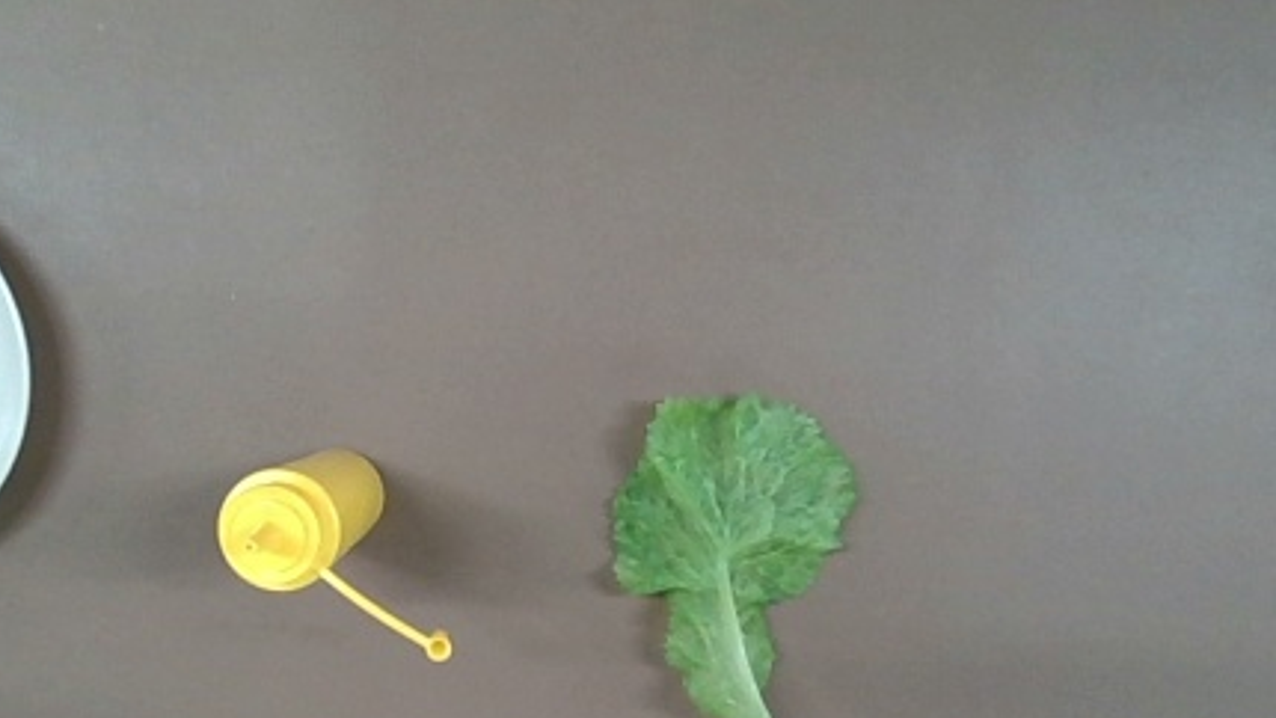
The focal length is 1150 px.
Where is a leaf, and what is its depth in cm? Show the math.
Location: (737, 502)
Edges: (678, 669), (767, 402)
Span in pixels = sqrt((767 - 678)**2 + (669 - 402)**2) = 281 px
Actual span ~ 13.9 cm
Distance = focal length * actual span / span in pixels = 1150 * 13.9 / 281 = 56.9 cm
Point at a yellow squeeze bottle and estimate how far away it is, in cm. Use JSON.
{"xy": [295, 517], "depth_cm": 43.3}
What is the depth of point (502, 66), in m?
0.553
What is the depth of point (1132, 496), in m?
0.580
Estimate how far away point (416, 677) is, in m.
0.598
